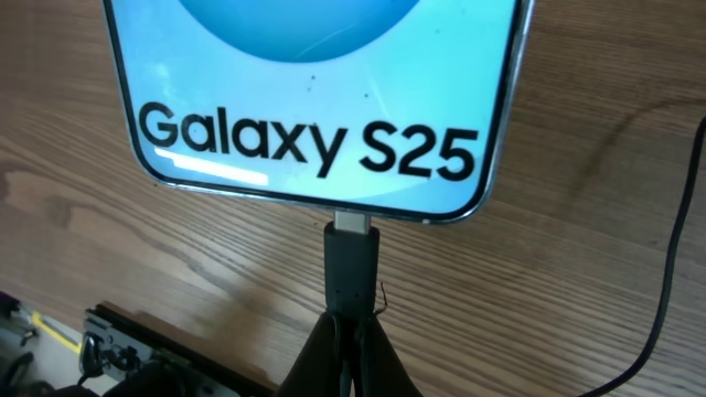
1. The point at (x=167, y=332): how much farther than the point at (x=661, y=152) (inches)?
7.1 inches
2. Which lies at the greater depth: the point at (x=662, y=332) or the point at (x=75, y=55)?
The point at (x=75, y=55)
3. Checking: how far is the point at (x=75, y=55) from the point at (x=661, y=152) (inches)?
23.4 inches
4. Estimate the distance from the camera to the point at (x=688, y=131). Answer in inches.
9.9 inches
5. nearer the camera? the point at (x=362, y=268) or the point at (x=227, y=318)
The point at (x=362, y=268)
